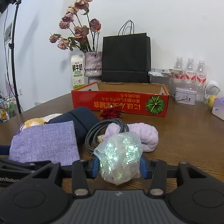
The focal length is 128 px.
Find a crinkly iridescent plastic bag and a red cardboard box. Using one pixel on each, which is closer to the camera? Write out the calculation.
Crinkly iridescent plastic bag: pixel (119, 155), depth ≈ 12.3 cm
Red cardboard box: pixel (117, 102), depth ≈ 39.9 cm
Compare the depths: 12.3 < 39.9
Closer: crinkly iridescent plastic bag
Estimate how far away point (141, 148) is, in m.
0.13
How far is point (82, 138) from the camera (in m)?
0.25
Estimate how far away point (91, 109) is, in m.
0.43
